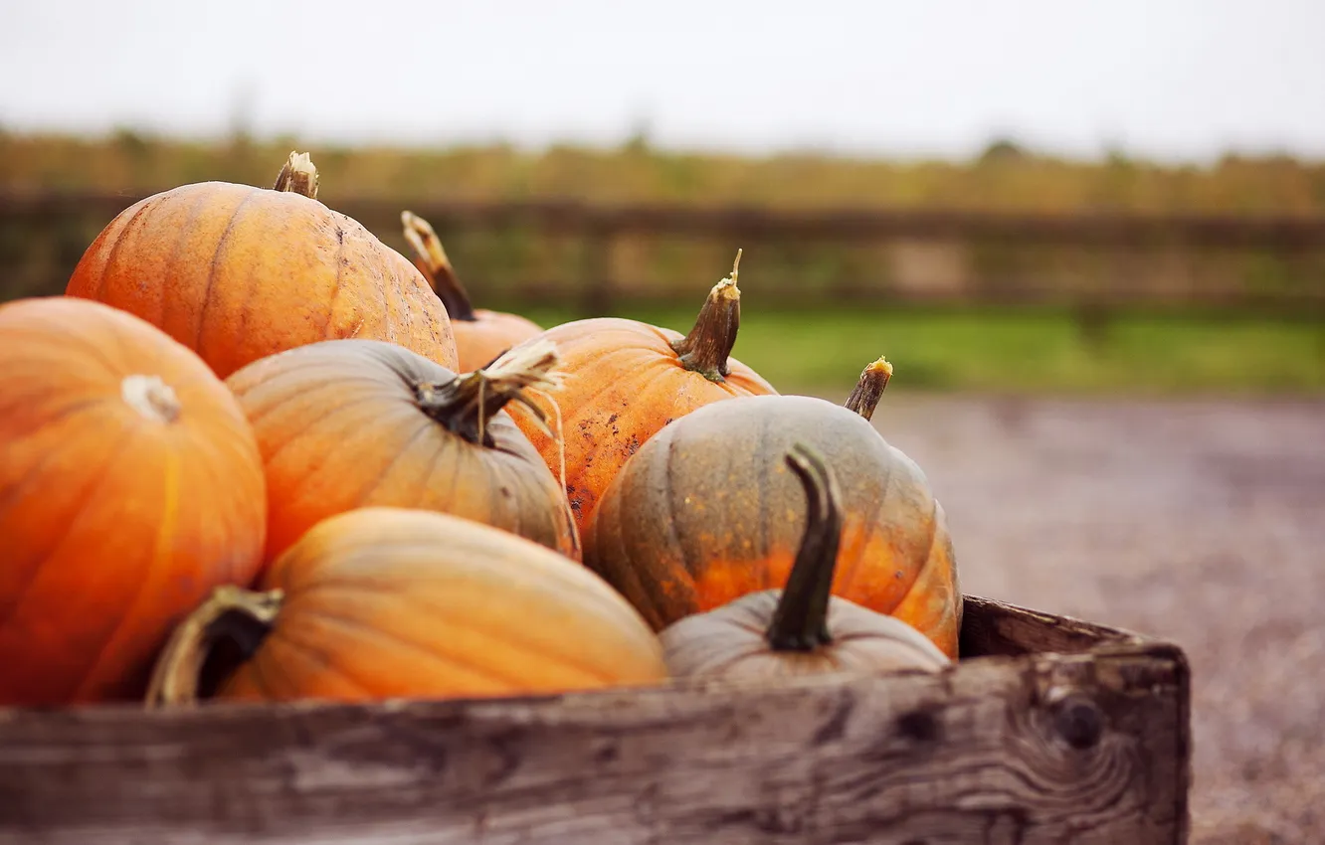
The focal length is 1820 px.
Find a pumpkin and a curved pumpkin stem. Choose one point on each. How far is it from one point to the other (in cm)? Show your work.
Pumpkin: pixel (410, 618), depth ≈ 102.3 cm
Curved pumpkin stem: pixel (811, 559), depth ≈ 109.8 cm
Offset across the image ≈ 23.4 cm
Depth offset = 109.8 − 102.3 = 7.5 cm
Distance = √(offset across the image² + depth offset²) = √(23.4² + 7.5²) = 24.6 cm
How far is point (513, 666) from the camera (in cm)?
102.9
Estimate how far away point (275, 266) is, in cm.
140.1
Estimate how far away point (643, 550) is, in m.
1.298
